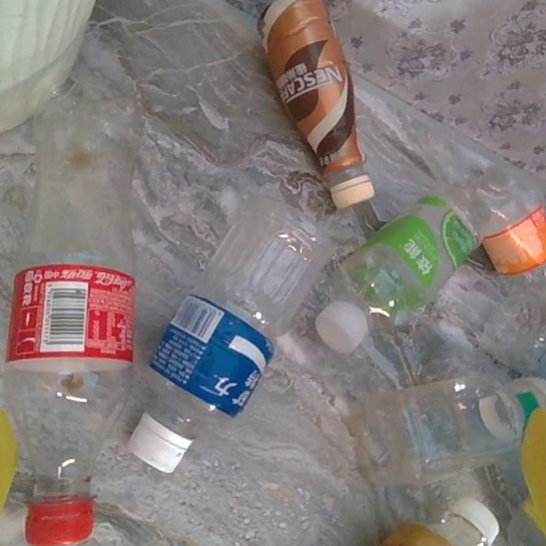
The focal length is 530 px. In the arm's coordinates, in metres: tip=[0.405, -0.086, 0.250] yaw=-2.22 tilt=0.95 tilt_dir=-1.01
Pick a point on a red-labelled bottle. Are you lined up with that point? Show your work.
Red-labelled bottle: pixel (71, 315)
Spot straight below the gripper: (88, 459)
Error right in the picture ≈ -0.021 m
Error up in the picture ≈ 0.063 m
Picture right, in the arm's axes = (cos(yaw), sin(yaw)) = (cos(-2.22), sin(-2.22)) = (-0.605, -0.797)
Picture up, in the arm's axes = (-sin(yaw), cos(yaw)) = (0.797, -0.605)
Move = error right × picture right + error up × picture up = -0.021 × (-0.605, -0.797) + 0.063 × (0.797, -0.605) = (0.063, -0.021) m
Goal = tip + move = (0.405, -0.086) + (0.063, -0.021) = (0.468, -0.107) m
Length of the move = √(0.063² + (-0.021)²) = 0.066 m
Lined up (within 0.02 m)? 0.066 ≥ 0.02, so no
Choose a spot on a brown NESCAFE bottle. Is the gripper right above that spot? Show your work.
Brown NESCAFE bottle: pixel (314, 87)
Spot straight below the gripper: (88, 459)
Error right in the picture ≈ 0.123 m
Error up in the picture ≈ 0.255 m
Picture right, in the arm's axes = (cos(yaw), sin(yaw)) = (cos(-2.22), sin(-2.22)) = (-0.605, -0.797)
Picture up, in the arm's axes = (-sin(yaw), cos(yaw)) = (0.797, -0.605)
Move = error right × picture right + error up × picture up = 0.123 × (-0.605, -0.797) + 0.255 × (0.797, -0.605) = (0.129, -0.252) m
Goal = tip + move = (0.405, -0.086) + (0.129, -0.252) = (0.534, -0.338) m
Length of the move = √(0.129² + (-0.252)²) = 0.283 m
Lined up (within 0.02 m)? 0.283 ≥ 0.02, so no
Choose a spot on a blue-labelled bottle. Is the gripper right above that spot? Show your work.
Blue-labelled bottle: pixel (214, 355)
Spot straight below the gripper: (88, 459)
Error right in the picture ≈ 0.052 m
Error up in the picture ≈ 0.051 m
Picture right, in the arm's axes = (cos(yaw), sin(yaw)) = (cos(-2.22), sin(-2.22)) = (-0.605, -0.797)
Picture up, in the arm's axes = (-sin(yaw), cos(yaw)) = (0.797, -0.605)
Move = error right × picture right + error up × picture up = 0.052 × (-0.605, -0.797) + 0.051 × (0.797, -0.605) = (0.009, -0.072) m
Goal = tip + move = (0.405, -0.086) + (0.009, -0.072) = (0.414, -0.158) m
Length of the move = √(0.009² + (-0.072)²) = 0.073 m
Lined up (within 0.02 m)? 0.073 ≥ 0.02, so no
